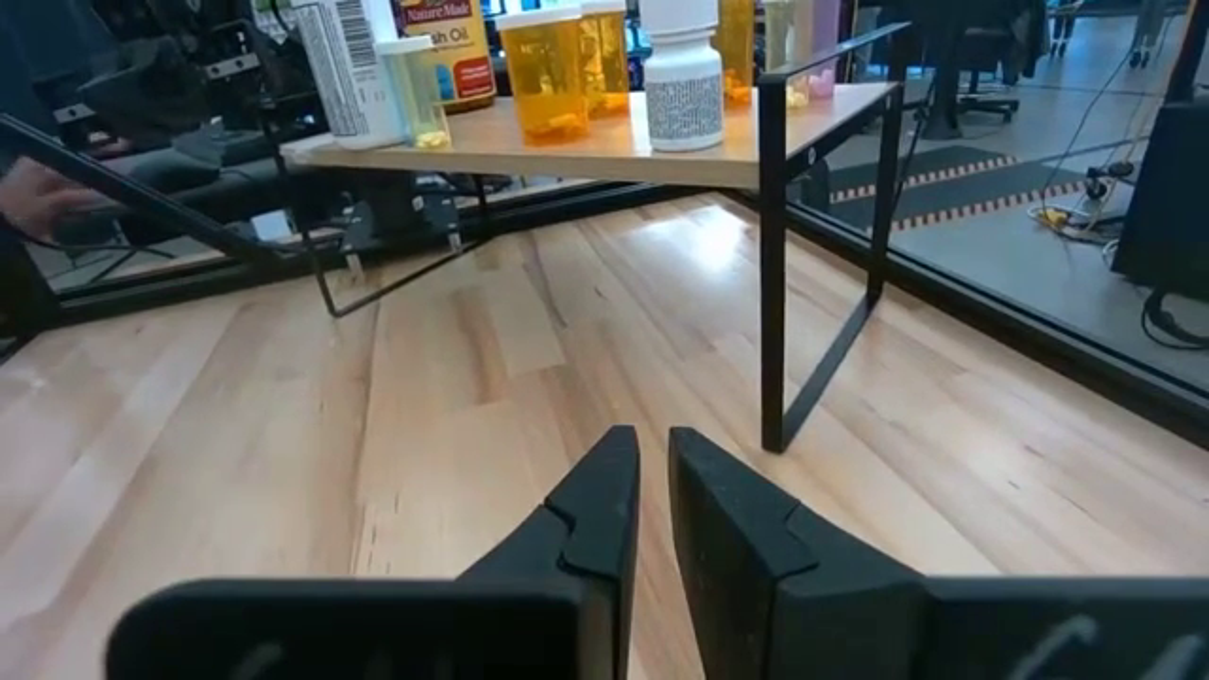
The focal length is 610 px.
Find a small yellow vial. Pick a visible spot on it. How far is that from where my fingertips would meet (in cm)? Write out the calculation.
Where the fingertips would meet: at (659, 444), depth ~ 10.9 cm
Small yellow vial: at (539, 31), depth ~ 31.4 cm
Forward = object depth - fingertip depth = 31.4 - 10.9 = 20.5 cm
Right of the fingertips ~ -4.2 cm
Down from the fingertips ~ -17.8 cm
Total distance = sqrt(forward**2 + right**2 + down**2) = sqrt(20.5**2 + (-4.2)**2 + (-17.8)**2) = 27.5 cm
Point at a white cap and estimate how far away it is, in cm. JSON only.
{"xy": [412, 44], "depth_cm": 36.2}
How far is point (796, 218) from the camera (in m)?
0.573
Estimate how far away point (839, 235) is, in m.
0.514
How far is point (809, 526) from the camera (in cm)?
6.8
